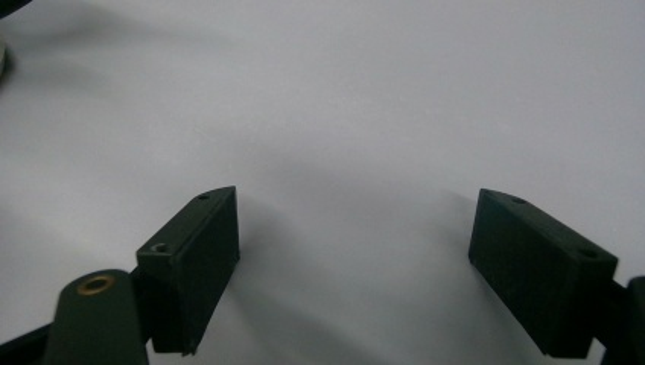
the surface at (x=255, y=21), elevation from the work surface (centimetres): 0.0
